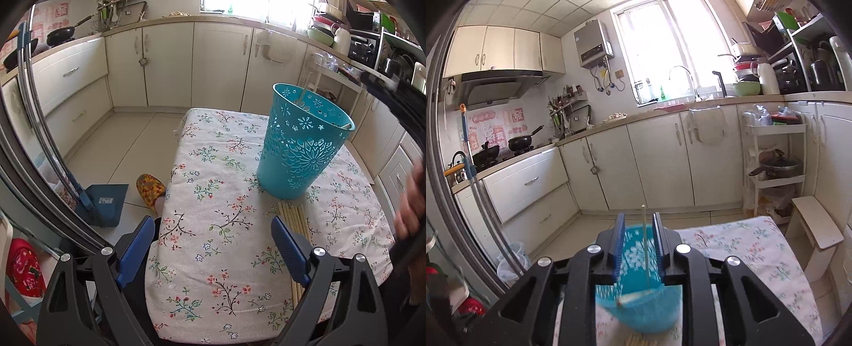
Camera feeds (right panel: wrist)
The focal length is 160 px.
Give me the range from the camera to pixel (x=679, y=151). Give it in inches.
Somewhere near 40.4 inches.
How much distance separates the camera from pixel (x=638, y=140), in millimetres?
I'd estimate 1092 millimetres.
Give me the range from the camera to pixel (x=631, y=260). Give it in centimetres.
22.3 centimetres from the camera.
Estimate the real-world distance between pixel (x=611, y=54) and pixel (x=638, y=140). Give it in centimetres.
Estimated: 107.9 centimetres.
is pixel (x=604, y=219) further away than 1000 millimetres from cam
yes
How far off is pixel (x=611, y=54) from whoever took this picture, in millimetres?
The camera is 1312 millimetres from pixel (x=611, y=54).
